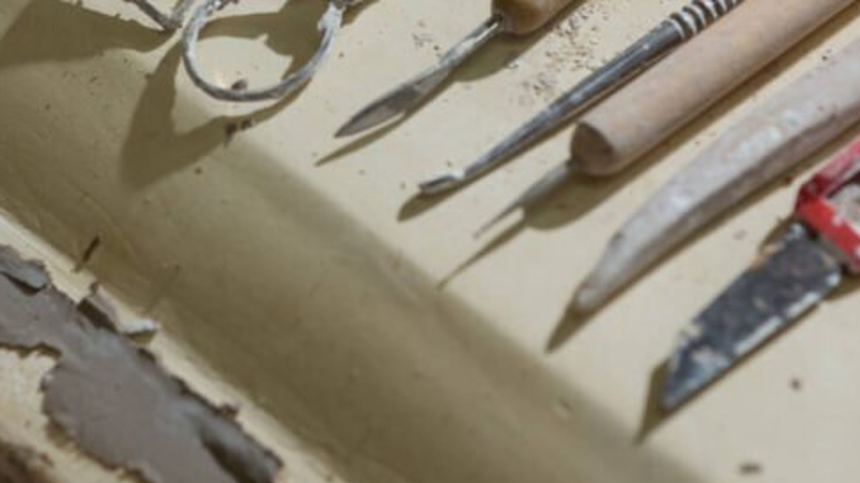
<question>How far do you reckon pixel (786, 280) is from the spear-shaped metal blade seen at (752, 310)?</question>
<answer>Approx. 9mm</answer>
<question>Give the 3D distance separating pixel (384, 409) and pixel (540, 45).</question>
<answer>Approx. 79mm</answer>
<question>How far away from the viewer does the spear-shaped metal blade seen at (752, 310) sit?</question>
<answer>Approx. 476mm</answer>
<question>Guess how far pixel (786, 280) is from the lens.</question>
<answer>Approx. 478mm</answer>
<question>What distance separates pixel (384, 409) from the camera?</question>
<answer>Approx. 489mm</answer>
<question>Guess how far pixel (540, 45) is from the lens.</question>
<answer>Approx. 516mm</answer>
